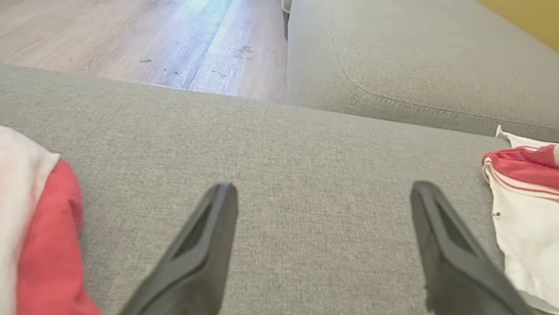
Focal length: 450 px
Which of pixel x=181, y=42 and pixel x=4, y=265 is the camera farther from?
Pixel x=181, y=42 is further away.

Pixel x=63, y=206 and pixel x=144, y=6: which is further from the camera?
Pixel x=144, y=6, I'd say.

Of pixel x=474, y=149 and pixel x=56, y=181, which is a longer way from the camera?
Pixel x=474, y=149.

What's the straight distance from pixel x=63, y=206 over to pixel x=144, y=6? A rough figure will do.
I get 68 inches.

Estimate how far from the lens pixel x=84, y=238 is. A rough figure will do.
It's about 8 inches away.

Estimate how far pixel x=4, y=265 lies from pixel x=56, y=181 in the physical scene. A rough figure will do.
Roughly 2 inches in a straight line.

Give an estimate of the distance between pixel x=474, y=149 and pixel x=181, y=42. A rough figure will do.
Somewhere around 51 inches.

